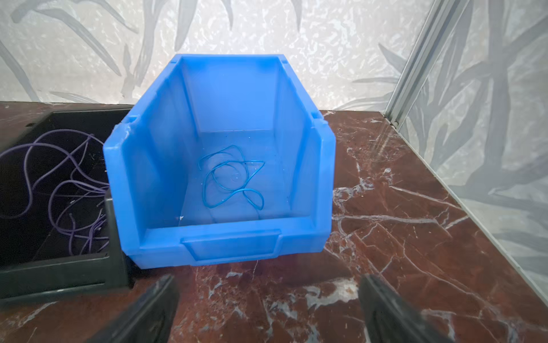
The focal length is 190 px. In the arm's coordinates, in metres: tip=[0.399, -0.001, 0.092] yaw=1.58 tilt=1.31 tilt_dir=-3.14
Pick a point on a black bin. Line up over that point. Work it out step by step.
Black bin: pixel (42, 274)
Where the gripper would land: (266, 329)
Error right in the picture ~ -0.160 m
Error up in the picture ~ 0.018 m
Picture right, in the arm's axes = (cos(yaw), sin(yaw)) = (cos(1.58), sin(1.58)) = (-0.009, 1.000)
Picture up, in the arm's axes = (-sin(yaw), cos(yaw)) = (-1.000, -0.009)
Move = error right * picture right + error up * picture up = -0.160 * (-0.009, 1.000) + 0.018 * (-1.000, -0.009) = (-0.017, -0.160) m
Target = tip + move = (0.399, -0.001) + (-0.017, -0.160) = (0.382, -0.161) m
Length of the move = sqrt((-0.017)**2 + (-0.160)**2) = 0.161 m
Lined up already (within 0.02 m)? 0.161 >= 0.02, so no
